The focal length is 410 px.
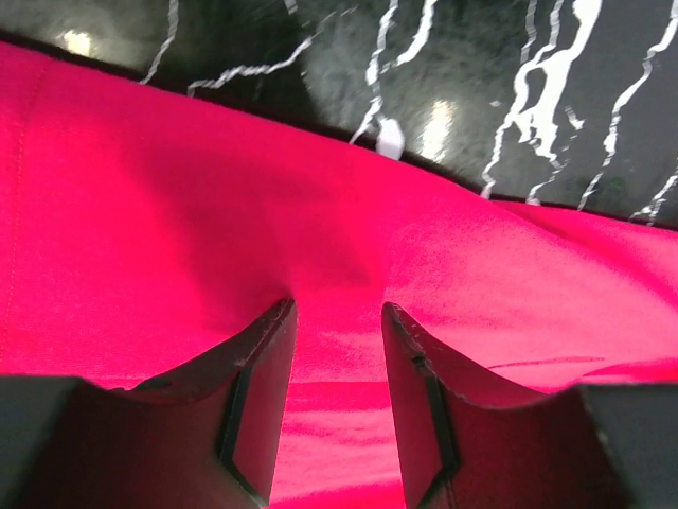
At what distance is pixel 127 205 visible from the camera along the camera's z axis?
4.45 inches

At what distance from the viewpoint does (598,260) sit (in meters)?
0.182

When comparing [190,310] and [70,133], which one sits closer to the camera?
[70,133]

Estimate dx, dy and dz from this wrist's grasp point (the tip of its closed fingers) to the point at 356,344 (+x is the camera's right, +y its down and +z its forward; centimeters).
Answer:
(0.8, 1.5, 1.8)

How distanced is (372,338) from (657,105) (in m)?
0.140

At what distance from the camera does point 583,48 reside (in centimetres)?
13.2

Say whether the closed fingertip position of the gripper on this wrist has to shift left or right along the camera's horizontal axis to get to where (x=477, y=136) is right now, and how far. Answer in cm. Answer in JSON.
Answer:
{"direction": "right", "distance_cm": 4.8}

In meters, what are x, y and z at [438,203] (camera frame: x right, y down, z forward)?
(0.034, -0.019, 0.144)

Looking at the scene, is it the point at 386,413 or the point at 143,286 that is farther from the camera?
the point at 386,413

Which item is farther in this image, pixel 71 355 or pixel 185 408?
pixel 71 355

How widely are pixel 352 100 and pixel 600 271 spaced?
14.3 cm

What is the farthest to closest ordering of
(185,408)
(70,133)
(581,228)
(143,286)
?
1. (581,228)
2. (143,286)
3. (70,133)
4. (185,408)

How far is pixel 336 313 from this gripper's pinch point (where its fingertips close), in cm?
0.7

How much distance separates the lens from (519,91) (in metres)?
0.133

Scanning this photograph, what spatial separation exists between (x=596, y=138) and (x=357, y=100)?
0.097 meters

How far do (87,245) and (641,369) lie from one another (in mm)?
295

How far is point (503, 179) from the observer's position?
0.151m

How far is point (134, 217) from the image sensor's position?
0.379 ft

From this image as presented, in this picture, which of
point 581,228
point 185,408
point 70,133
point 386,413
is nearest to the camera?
point 185,408

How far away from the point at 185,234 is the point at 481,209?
0.333ft

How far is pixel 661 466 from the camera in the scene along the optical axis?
0.031 meters

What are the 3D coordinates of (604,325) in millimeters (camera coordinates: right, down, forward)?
(136, 34, 211)

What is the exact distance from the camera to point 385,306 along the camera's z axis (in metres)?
0.138

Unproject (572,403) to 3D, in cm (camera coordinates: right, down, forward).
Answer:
(1.9, 1.2, 3.4)

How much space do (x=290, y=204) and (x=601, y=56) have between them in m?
0.114

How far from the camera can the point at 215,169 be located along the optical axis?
4.53 inches

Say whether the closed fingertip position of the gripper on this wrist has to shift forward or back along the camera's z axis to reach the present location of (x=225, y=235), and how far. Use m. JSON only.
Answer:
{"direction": "back", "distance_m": 0.022}
